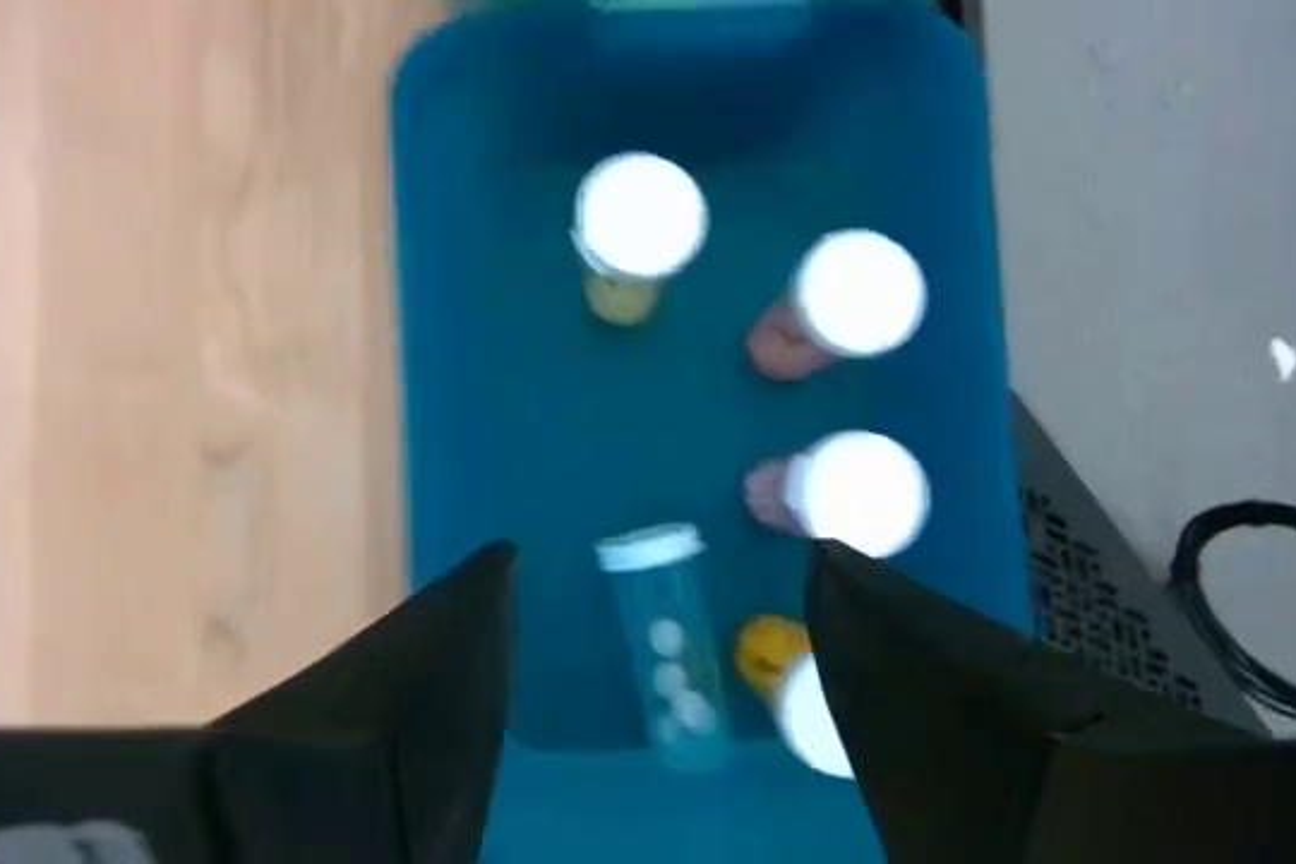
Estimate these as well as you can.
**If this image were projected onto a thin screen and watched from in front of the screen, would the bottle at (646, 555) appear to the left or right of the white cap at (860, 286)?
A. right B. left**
B. left

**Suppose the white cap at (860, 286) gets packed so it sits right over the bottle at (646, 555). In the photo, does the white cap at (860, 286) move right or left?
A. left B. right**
A. left

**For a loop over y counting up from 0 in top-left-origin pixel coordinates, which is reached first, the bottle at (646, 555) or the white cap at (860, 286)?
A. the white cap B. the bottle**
A. the white cap

